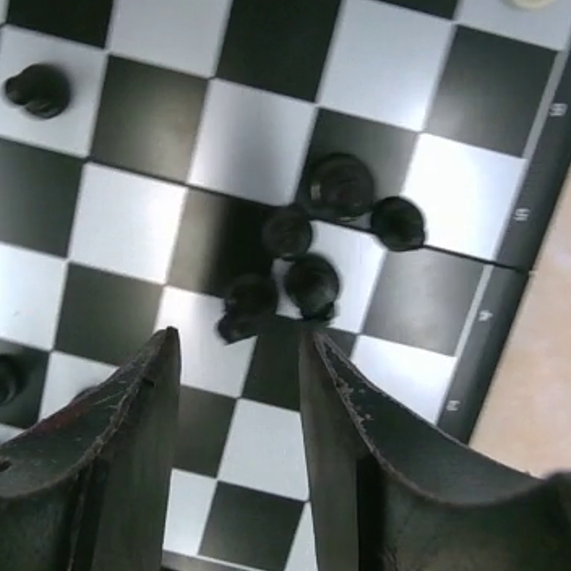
Would taping a card over the right half of the image leave the black pawn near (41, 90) mostly uncovered?
Answer:
yes
Which gripper side, left or right, should face away from the black pawn for a sideways push, as the camera sees it?
Answer:
right
